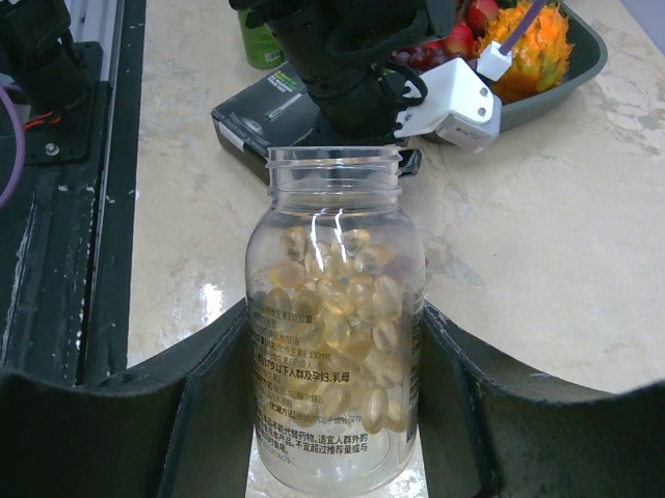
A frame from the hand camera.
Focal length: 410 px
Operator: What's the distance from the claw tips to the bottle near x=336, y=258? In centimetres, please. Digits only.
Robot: 5.4
